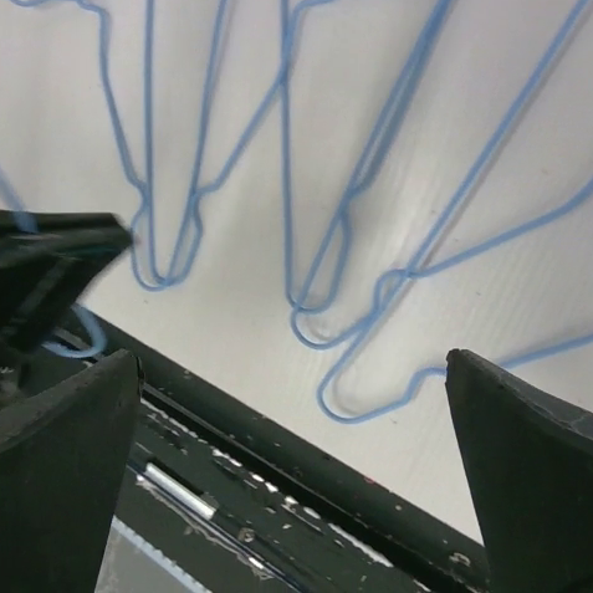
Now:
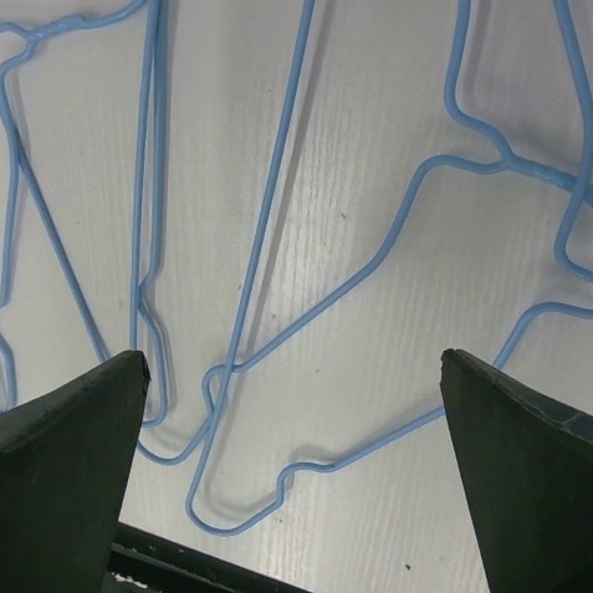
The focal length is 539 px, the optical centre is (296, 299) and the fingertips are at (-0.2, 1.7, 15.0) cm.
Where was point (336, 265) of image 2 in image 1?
[525, 209]
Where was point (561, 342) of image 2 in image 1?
out of view
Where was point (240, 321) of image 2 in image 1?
[428, 239]
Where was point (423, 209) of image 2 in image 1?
out of view
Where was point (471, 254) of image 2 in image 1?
out of view
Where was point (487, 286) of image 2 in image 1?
out of view
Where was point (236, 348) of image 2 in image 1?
[417, 259]
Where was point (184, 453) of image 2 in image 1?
[336, 340]
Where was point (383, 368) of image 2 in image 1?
[538, 299]
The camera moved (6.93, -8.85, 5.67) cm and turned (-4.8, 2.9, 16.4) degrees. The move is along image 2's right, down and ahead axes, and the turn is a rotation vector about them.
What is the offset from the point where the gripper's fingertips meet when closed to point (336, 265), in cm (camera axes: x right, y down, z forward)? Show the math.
Match in image 1: (525, 209)
Lens distortion: small
Without the rotation = (525, 209) rotated by (4.8, -2.9, -16.4) degrees = (458, 107)
Parallax in y = 107 - 265 = -158 px
Pixels from centre = 107 - 299 = -192 px
Depth = (focal length * move down - pixels from centre * move ahead) / parallax = (539 * (-8.85) - (-192) * 5.67) / (-158) = (-4770.15 - (-1088.64)) / (-158) = -3681.51 / (-158) = 23.3 cm
Right of the camera = (x - centre x) * depth / focal length = (336 - 296) * 23.3 / 539 = 1.7 cm
Down from the camera = (y - centre y) * depth / focal length = (265 - 299) * 23.3 / 539 = -1.5 cm
Offset = (right, down, depth) - fingertips = (1.7, -1.5, 23.3) - (-0.2, 1.7, 15.0) = (1.9, -3.2, 8.3) cm
Would the fingertips close on that exact spot? no
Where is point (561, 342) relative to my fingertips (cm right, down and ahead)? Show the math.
Match in image 1: out of view, so can't triangulate
Depth ~ 20.4 cm
Right of the camera = (x - centre x) * depth / focal length = (561 - 296) * 20.4 / 539 = 10.0 cm
Down from the camera = (y - centre y) * depth / focal length = (342 - 299) * 20.4 / 539 = 1.6 cm
Offset = (right, down, depth) - fingertips = (10.0, 1.6, 20.4) - (-0.2, 1.7, 15.0) = (10.2, -0.1, 5.4) cm
Would the fingertips close on that exact spot? no
